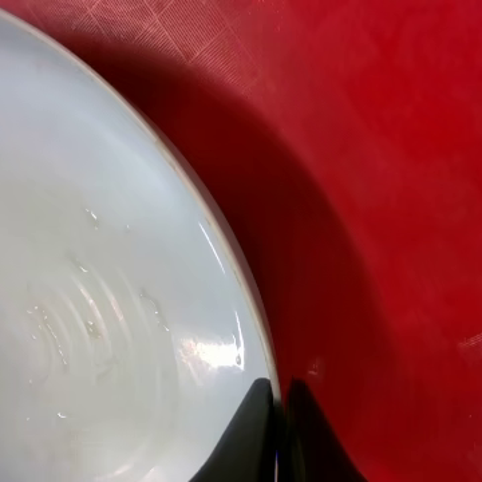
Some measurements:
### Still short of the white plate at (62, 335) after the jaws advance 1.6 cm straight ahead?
yes

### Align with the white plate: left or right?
Left for the white plate.

